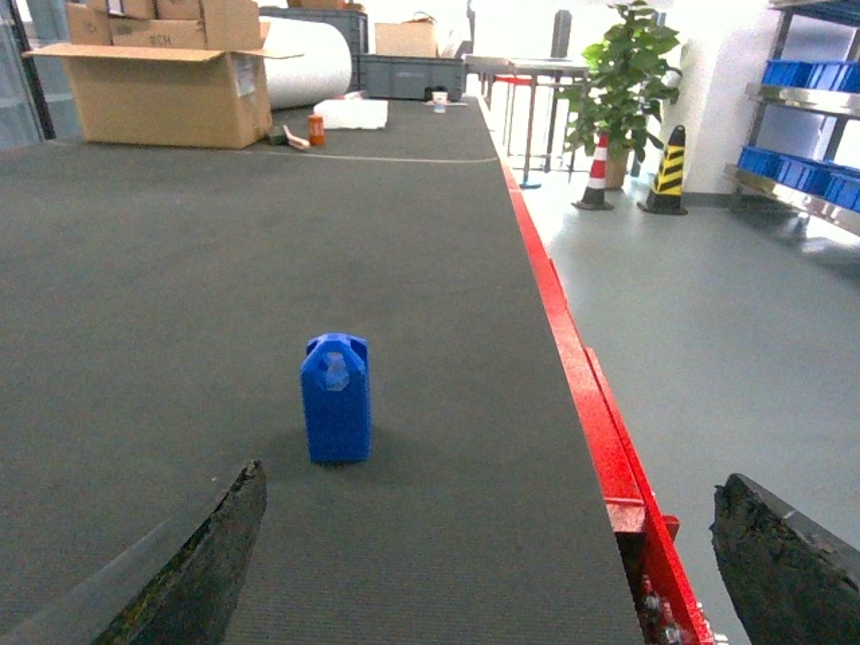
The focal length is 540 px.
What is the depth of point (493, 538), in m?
0.345
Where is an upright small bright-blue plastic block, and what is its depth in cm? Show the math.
Pixel: (337, 398)
Opposite edges: (302, 400), (369, 396)
Apparent size = sqrt((369 - 302)**2 + (400 - 396)**2) = 67 px
Actual size ~ 4.6 cm
Distance = focal length * actual size / apparent size = 540 * 4.6 / 67 = 37.1 cm
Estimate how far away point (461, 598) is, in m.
0.308
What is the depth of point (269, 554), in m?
0.329
